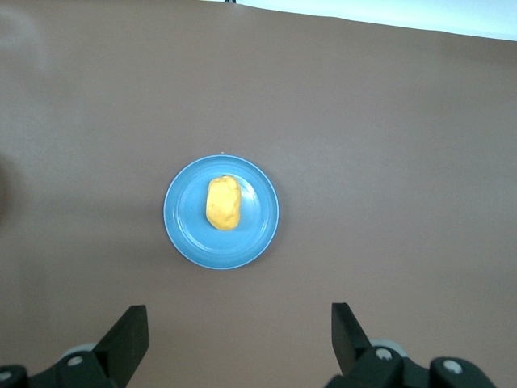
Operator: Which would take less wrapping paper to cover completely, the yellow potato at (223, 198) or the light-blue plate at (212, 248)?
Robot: the yellow potato
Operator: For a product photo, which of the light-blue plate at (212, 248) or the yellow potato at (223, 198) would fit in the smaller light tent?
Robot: the yellow potato
